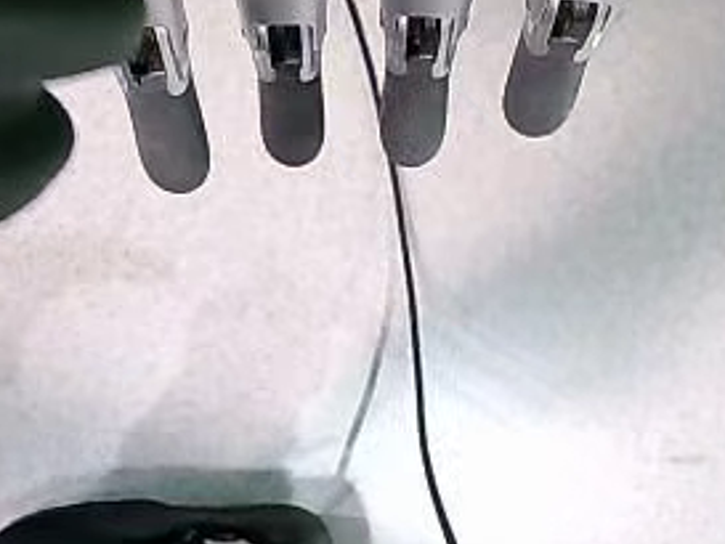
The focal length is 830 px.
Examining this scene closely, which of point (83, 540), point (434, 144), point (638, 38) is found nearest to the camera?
point (434, 144)

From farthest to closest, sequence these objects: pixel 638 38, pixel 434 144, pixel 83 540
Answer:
pixel 638 38 > pixel 83 540 > pixel 434 144

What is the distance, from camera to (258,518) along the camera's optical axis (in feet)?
1.625

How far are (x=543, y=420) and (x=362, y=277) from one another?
0.156 metres

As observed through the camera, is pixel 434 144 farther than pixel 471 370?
No

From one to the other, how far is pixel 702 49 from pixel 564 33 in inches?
20.72

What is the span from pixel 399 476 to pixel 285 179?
213mm

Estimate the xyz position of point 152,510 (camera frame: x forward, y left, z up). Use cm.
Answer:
(48.7, 12.6, -14.3)

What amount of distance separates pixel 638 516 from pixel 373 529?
0.591 feet

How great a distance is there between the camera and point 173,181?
0.544 feet

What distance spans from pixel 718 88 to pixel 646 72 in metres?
0.053

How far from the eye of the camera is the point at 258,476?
0.537 meters

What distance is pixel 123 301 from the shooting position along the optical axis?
544 millimetres

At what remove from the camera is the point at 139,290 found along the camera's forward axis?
0.547 m

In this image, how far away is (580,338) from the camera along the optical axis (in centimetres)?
57.6

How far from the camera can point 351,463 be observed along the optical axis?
1.791 feet

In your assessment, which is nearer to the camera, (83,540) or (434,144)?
(434,144)

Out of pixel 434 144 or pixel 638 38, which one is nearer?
pixel 434 144

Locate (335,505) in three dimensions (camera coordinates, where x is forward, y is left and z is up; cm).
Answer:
(54.0, 1.8, -15.4)

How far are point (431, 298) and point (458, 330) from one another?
0.092 feet

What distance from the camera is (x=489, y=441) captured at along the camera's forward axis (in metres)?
0.557

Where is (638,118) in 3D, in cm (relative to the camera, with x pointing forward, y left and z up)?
(60.4, -19.2, 10.6)

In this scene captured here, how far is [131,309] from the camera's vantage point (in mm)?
544
